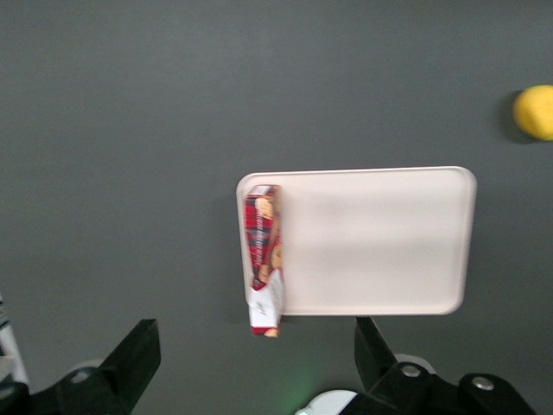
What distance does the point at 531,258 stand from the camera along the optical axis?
544 mm

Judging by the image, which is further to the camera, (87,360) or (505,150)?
(87,360)

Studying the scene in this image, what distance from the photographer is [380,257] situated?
0.563m

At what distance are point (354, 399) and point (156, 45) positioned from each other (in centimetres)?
55.3

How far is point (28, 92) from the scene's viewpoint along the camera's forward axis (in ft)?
1.770

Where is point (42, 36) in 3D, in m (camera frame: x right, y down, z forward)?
(-0.364, -0.270, 0.514)

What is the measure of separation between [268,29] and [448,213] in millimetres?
394

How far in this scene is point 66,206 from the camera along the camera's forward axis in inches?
23.23

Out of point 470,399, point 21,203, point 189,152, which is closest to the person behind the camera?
point 470,399

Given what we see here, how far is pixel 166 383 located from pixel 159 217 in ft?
1.171

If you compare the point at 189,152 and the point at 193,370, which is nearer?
the point at 189,152

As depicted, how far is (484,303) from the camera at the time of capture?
1.877 feet

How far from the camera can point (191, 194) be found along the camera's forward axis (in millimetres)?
564

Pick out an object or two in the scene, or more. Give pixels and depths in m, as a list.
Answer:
- tray (380, 242): 0.556 m
- box (265, 251): 0.499 m

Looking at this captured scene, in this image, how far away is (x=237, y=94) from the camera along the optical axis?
0.512m

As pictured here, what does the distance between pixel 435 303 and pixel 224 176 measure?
421 mm

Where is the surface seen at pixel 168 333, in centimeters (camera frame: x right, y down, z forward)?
(-21.3, 23.4, 64.6)

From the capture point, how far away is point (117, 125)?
0.542 metres
